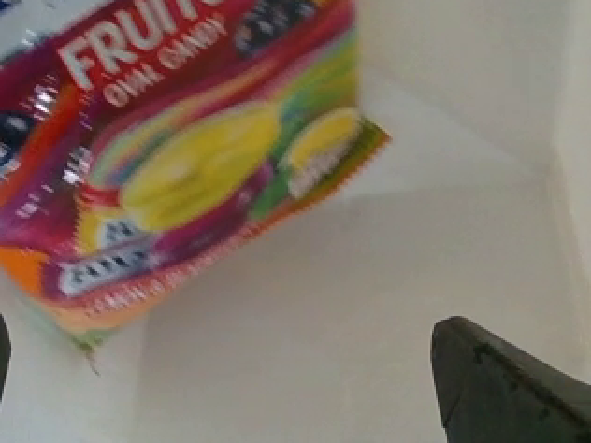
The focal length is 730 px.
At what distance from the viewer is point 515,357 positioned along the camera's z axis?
0.391ft

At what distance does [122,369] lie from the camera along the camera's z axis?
0.268 m

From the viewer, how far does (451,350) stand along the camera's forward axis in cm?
14.0

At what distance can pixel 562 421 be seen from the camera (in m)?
0.096

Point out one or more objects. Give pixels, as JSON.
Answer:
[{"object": "orange fruit snack packet", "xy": [113, 51]}]
